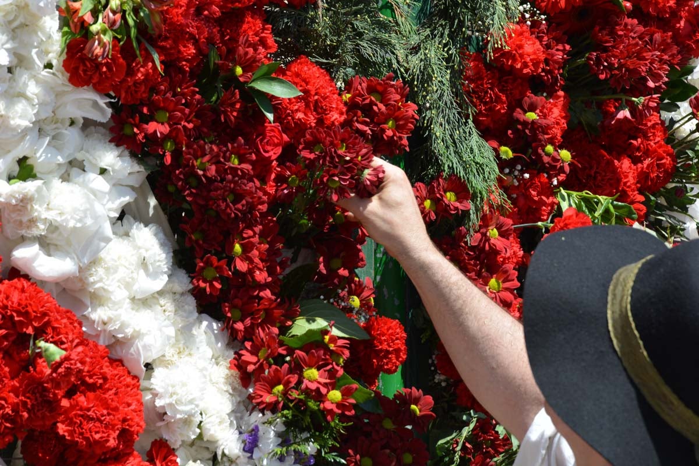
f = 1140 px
The width of the red carnation seen at (310, 101) is 2.5 in.
Tip to tip, the red chrysanthemum seen at (273, 388) measures about 1.8 in.
Measured from the camera, the red carnation seen at (310, 101) is 43.4 in away.
